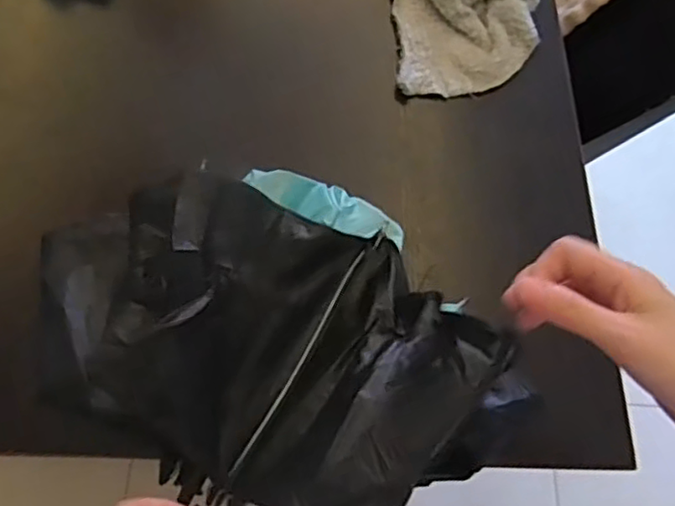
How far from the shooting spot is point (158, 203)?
0.44 m

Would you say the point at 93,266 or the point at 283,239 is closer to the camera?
the point at 283,239

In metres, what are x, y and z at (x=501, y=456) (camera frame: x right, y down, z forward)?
(0.113, 0.142, 0.467)

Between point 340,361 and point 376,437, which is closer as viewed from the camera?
point 376,437

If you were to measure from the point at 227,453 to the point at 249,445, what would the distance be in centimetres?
1.5

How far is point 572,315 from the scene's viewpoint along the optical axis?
330 mm

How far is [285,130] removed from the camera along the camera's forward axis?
0.73 meters

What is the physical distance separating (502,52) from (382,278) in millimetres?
277

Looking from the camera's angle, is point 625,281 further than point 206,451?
No

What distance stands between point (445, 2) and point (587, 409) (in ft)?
1.21

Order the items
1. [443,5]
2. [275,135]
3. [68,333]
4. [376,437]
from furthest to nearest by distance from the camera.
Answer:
1. [275,135]
2. [443,5]
3. [68,333]
4. [376,437]

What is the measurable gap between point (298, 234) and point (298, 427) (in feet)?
0.40

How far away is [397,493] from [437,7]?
0.44 meters

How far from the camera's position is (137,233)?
447mm

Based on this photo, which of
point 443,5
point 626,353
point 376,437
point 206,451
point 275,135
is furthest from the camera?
point 275,135

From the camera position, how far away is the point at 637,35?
951 millimetres

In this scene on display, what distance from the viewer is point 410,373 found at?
0.38 metres

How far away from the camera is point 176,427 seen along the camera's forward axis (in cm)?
39.4

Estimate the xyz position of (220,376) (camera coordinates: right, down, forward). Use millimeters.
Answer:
(-76, 79, 408)

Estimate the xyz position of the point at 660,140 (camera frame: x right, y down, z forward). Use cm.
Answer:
(77.4, -27.5, 160.9)

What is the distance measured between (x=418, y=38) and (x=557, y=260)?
31.2 cm

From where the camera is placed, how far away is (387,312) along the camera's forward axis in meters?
0.43

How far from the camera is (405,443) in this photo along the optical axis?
0.35 meters
